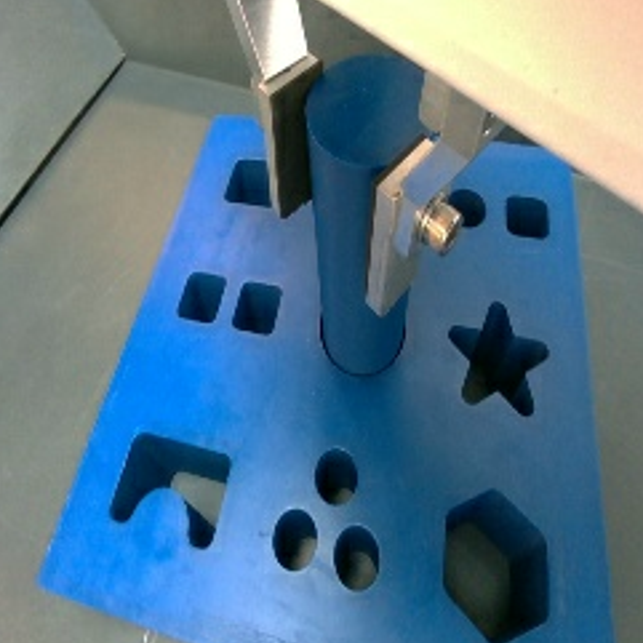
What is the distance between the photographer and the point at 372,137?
12.0 cm

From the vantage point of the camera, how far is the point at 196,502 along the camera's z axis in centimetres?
22.0

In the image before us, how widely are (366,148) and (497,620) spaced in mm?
175

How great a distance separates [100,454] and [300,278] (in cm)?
11.7

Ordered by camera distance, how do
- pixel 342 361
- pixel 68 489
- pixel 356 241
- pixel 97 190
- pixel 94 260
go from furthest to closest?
1. pixel 97 190
2. pixel 94 260
3. pixel 68 489
4. pixel 342 361
5. pixel 356 241

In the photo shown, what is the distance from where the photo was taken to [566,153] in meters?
0.064

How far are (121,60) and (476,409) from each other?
41.0cm

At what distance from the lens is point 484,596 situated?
7.78 inches

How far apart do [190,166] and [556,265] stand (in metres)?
0.271

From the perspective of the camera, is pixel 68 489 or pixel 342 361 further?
pixel 68 489

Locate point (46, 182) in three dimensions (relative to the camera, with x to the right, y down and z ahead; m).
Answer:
(-0.234, -0.089, 0.349)

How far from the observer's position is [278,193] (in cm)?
14.6

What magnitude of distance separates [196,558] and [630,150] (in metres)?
0.176

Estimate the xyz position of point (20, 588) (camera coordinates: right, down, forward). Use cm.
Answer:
(-16.3, 10.8, 22.4)

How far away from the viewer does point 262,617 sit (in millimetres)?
162

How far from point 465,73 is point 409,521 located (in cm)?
13.7

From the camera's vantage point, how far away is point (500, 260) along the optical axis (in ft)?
0.711

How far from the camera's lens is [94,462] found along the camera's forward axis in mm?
194

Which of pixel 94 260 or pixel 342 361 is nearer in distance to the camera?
pixel 342 361

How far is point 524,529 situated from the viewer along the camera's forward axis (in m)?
0.174

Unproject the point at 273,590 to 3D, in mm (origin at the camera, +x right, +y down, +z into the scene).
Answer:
(-19, 81, 166)

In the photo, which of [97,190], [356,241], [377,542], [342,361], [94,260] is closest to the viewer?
[356,241]

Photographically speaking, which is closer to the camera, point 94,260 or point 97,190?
point 94,260
